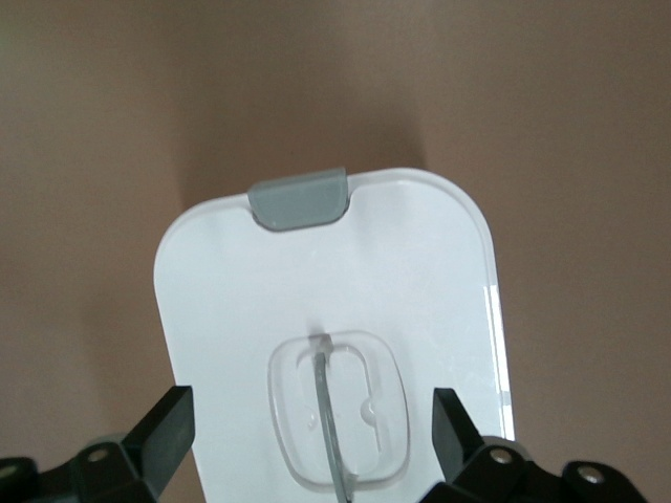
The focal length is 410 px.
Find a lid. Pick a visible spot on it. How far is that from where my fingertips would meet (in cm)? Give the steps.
Where the fingertips would meet: at (313, 409), depth ≈ 16.4 cm
Lid: at (333, 298), depth ≈ 26.9 cm
Forward = object depth - fingertip depth = 26.9 - 16.4 = 10.5 cm
Right of the fingertips ≈ 0.7 cm
Down from the fingertips ≈ -3.4 cm
Total distance = √(forward² + right² + down²) = √(10.5² + 0.7² + (-3.4)²) = 11.1 cm
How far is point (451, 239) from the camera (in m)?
0.254
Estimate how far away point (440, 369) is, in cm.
27.3
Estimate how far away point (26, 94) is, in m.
0.421
